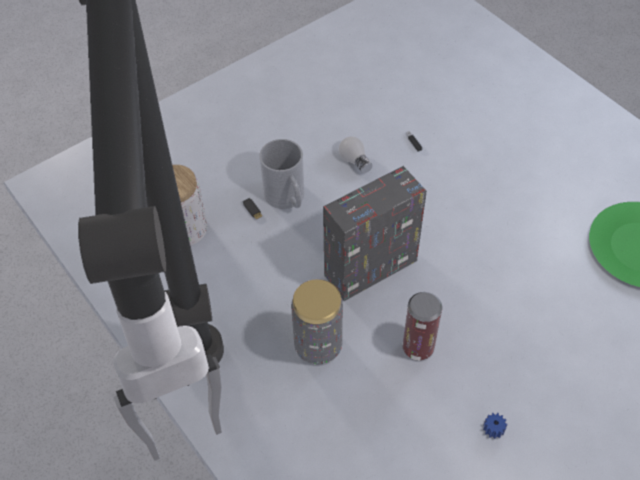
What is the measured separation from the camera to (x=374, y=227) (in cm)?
133.1

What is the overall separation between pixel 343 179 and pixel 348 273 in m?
0.281

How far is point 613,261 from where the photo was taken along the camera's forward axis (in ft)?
4.864

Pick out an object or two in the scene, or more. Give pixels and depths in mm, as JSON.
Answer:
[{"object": "bulb", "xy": [355, 153], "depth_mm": 1600}, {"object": "mug", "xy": [282, 182], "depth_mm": 1512}]

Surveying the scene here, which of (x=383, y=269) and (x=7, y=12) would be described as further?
(x=7, y=12)

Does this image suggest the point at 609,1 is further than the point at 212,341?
Yes

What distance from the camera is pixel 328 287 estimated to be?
1.301 m

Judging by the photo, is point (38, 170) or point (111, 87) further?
point (38, 170)

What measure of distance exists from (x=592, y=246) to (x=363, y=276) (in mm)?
417

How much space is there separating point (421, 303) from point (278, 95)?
0.649 metres

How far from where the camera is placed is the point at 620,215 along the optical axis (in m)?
1.541

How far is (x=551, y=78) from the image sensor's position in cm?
176.6

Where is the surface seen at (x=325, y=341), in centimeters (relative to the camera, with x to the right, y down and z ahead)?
(0.9, 15.8, 132.0)

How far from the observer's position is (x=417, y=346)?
4.413 feet

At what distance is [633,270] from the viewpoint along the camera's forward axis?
147.7 cm

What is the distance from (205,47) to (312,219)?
1743 millimetres

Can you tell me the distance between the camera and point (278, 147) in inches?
60.88

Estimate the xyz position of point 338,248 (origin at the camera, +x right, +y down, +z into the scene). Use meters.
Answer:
(0.030, 0.014, 1.353)
